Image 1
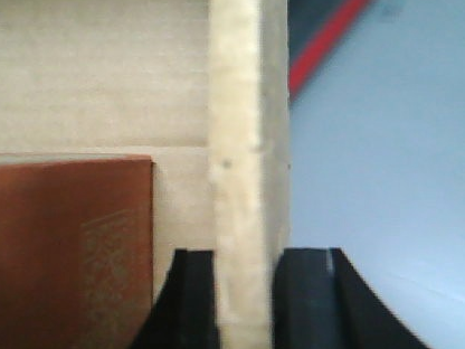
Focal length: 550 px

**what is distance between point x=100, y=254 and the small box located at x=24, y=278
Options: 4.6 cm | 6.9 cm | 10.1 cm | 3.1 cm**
4.6 cm

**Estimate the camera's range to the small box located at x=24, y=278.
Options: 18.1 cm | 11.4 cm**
18.1 cm

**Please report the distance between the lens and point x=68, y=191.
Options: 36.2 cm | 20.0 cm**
20.0 cm

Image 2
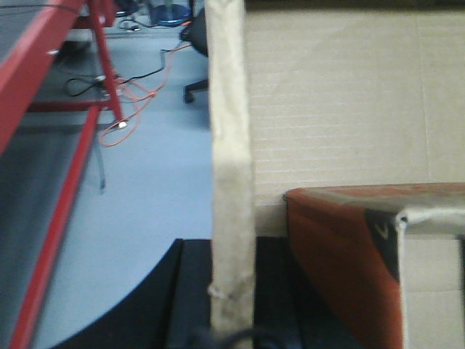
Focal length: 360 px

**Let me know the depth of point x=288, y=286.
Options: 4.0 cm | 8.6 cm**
8.6 cm

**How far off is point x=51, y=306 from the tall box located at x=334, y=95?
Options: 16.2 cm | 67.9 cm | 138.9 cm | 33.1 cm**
138.9 cm

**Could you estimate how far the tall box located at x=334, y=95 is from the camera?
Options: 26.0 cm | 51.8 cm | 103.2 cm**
26.0 cm

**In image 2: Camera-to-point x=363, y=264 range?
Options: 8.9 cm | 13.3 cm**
13.3 cm

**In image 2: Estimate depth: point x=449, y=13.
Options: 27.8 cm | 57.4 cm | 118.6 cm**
27.8 cm

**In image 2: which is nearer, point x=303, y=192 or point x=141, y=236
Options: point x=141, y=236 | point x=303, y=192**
point x=303, y=192

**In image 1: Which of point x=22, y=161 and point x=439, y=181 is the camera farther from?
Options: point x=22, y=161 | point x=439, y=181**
point x=439, y=181

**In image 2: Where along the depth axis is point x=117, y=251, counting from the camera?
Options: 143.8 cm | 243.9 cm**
143.8 cm

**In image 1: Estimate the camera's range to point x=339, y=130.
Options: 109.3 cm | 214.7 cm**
109.3 cm

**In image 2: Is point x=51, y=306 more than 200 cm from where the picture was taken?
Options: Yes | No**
No

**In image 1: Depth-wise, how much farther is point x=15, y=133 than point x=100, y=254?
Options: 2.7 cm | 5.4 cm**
5.4 cm

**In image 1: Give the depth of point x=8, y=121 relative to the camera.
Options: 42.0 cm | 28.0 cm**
28.0 cm

